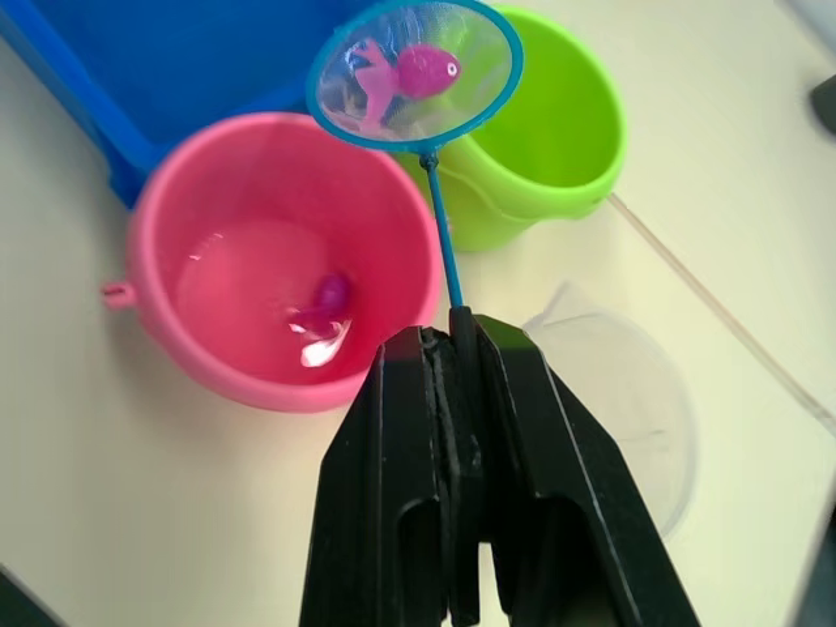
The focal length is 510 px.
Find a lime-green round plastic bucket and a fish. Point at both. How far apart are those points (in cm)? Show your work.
Lime-green round plastic bucket: pixel (503, 190), depth ≈ 22.9 cm
Fish: pixel (427, 71), depth ≈ 17.2 cm
Gap across the image ≈ 4.4 cm
Depth gap = 22.9 - 17.2 = 5.7 cm
Total distance = √(gap across the image² + depth gap²) = √(4.4² + 5.7²) = 7.2 cm
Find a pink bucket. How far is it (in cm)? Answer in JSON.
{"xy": [265, 205], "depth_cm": 24.5}
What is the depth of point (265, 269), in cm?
25.3
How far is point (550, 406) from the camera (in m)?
0.065
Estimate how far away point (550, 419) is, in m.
0.064
